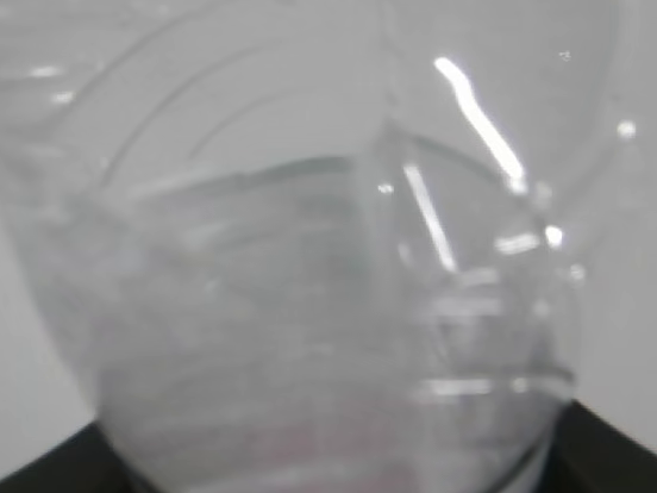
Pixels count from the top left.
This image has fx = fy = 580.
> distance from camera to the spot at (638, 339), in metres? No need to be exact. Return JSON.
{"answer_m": 0.26}
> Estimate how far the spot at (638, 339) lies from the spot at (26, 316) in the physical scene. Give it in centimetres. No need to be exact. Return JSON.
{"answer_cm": 30}
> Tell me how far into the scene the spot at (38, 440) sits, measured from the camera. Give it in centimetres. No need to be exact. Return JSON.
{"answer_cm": 31}
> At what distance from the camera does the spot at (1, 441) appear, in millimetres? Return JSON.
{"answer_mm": 282}
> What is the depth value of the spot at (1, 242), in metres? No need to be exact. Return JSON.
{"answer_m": 0.29}
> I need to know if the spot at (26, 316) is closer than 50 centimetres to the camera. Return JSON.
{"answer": true}
